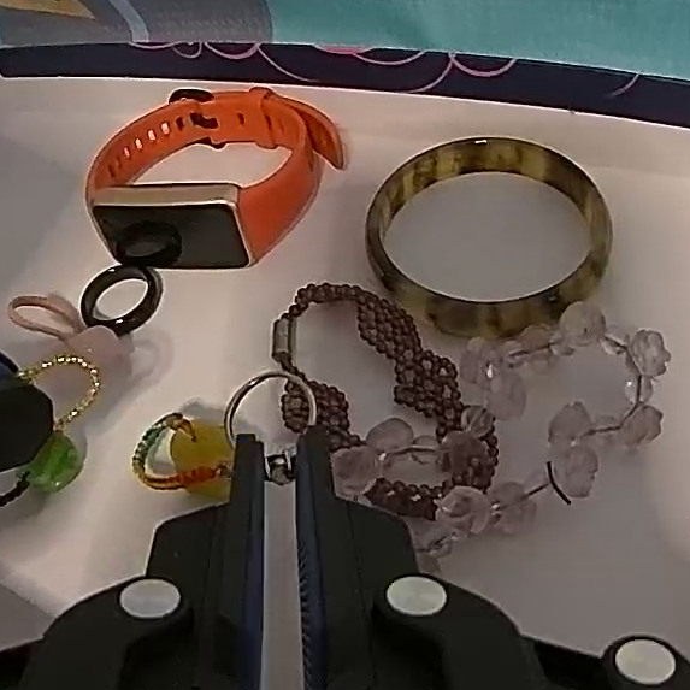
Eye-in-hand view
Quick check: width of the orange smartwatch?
6.9cm or so.
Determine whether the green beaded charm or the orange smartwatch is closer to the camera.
The green beaded charm.
